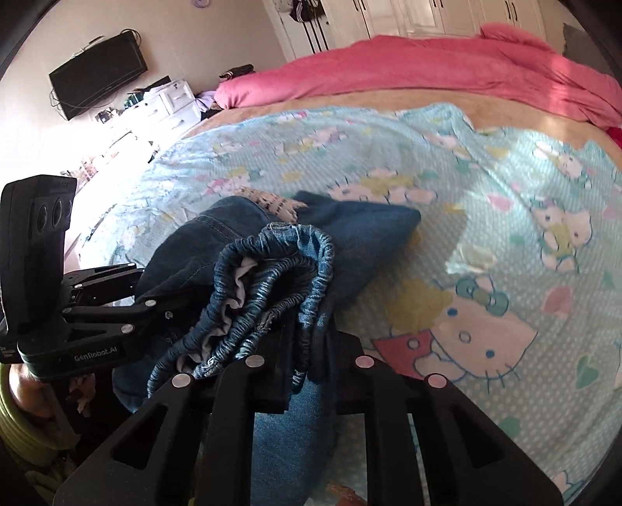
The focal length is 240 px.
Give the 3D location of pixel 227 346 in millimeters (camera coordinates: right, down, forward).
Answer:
(-37, 41, 100)

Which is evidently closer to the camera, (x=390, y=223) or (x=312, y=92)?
(x=390, y=223)

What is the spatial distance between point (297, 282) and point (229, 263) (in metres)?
0.036

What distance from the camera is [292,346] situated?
0.089m

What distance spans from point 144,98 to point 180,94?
0.284 m

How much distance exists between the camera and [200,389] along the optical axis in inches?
2.56

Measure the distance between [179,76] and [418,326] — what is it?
243.6 cm

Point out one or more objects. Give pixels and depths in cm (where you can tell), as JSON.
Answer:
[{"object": "wall TV", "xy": [97, 74]}, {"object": "gathered elastic waistband", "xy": [280, 269], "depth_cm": 11.9}]

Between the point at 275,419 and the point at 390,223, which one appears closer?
the point at 275,419

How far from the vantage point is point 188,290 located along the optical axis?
0.134 meters

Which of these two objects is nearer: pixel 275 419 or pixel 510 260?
pixel 275 419

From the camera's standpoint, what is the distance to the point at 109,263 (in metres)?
0.325

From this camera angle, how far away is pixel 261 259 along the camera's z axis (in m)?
0.124

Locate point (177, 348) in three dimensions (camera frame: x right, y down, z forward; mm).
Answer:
(-65, 46, 100)

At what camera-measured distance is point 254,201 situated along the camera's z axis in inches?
7.71

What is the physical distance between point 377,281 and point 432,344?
0.059 meters

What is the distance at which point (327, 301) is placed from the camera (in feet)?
0.358

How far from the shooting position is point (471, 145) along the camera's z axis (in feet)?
0.823
